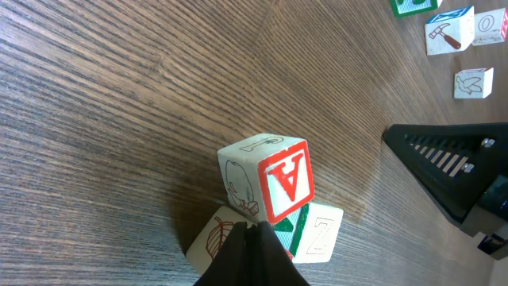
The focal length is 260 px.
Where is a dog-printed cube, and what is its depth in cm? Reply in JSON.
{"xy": [473, 79], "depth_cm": 29.5}
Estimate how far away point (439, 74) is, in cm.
27.9
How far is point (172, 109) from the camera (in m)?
0.105
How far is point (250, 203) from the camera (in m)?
0.110
